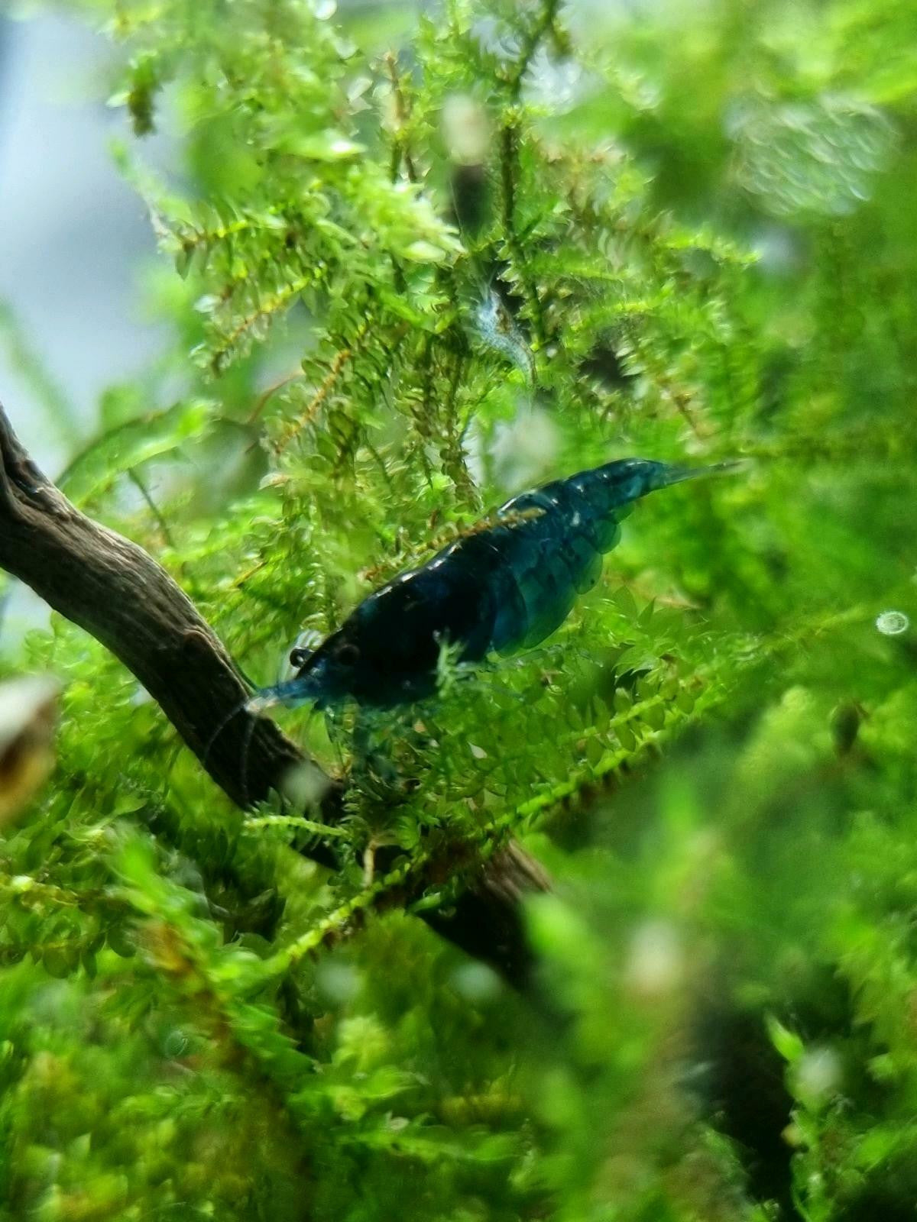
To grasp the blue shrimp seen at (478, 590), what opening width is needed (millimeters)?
5 millimeters
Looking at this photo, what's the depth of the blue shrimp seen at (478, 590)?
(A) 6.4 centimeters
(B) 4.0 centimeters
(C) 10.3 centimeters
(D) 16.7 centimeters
(A) 6.4 centimeters
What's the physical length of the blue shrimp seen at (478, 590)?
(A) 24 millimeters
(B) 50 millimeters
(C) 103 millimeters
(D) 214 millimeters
(A) 24 millimeters
